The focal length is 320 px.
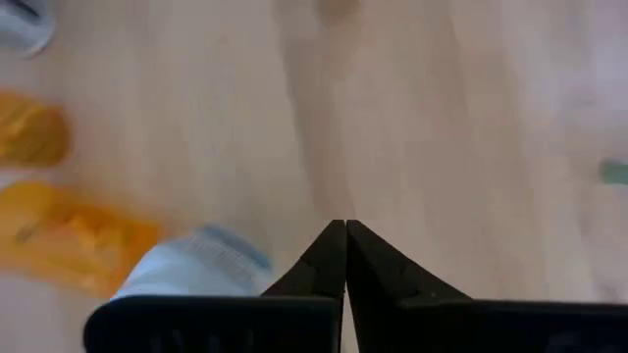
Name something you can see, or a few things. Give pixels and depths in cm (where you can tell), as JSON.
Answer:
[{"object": "white bottle", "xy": [191, 270]}, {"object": "orange bottle", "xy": [73, 240]}, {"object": "shelf", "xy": [431, 127], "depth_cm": 32.5}]

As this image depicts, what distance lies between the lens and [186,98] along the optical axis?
31.5 cm

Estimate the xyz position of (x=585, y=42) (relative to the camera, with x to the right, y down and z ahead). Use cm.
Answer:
(28.4, -14.5, 33.2)

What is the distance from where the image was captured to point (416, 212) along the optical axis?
0.322 metres

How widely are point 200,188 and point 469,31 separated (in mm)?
320

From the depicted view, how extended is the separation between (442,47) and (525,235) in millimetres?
213

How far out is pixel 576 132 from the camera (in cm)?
32.9

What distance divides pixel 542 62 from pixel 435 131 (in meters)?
0.138

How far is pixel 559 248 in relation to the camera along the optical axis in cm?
32.5

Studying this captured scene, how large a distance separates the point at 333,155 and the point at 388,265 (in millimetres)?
254

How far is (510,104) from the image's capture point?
0.328m

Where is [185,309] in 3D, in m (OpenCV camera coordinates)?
(-0.014, 0.014, 0.034)

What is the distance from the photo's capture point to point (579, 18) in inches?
13.11

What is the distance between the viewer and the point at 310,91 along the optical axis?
1.055ft

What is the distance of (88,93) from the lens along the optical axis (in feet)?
0.988
